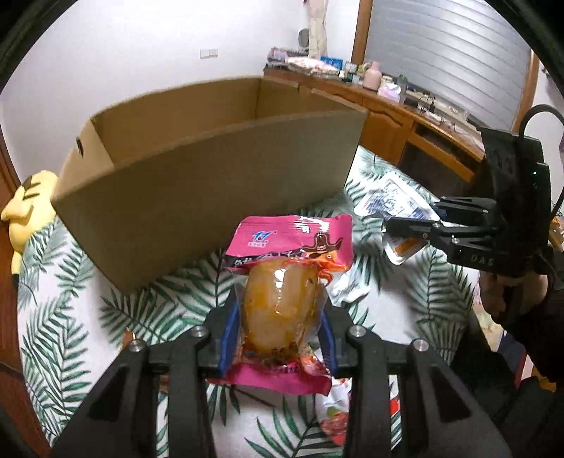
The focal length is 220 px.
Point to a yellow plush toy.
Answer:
[28,204]

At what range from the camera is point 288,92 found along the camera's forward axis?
0.976ft

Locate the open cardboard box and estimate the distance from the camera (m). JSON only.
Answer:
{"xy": [197, 175], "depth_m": 0.142}

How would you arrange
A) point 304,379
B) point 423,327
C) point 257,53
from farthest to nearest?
point 257,53
point 423,327
point 304,379

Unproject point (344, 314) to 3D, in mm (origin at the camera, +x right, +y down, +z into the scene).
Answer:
(31, 38, 95)

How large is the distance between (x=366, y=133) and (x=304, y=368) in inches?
61.69

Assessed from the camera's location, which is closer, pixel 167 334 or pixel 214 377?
pixel 214 377

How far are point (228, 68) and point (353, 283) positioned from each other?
7.105 feet

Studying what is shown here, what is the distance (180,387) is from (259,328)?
0.169 feet

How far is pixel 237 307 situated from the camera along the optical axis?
0.100 meters

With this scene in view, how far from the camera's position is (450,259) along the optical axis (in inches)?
5.12

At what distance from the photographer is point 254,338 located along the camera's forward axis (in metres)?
0.097

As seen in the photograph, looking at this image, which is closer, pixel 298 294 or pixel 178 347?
pixel 178 347

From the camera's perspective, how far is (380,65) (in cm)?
116.6

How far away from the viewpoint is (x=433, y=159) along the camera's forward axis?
1.118 meters

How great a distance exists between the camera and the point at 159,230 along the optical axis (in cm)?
15.1

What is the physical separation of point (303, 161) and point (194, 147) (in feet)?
0.381

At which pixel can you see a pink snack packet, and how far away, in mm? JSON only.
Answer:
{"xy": [287, 282], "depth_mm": 103}

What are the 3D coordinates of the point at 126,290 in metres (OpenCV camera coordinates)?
(-0.147, 0.054, 0.165)

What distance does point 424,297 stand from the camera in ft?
0.658
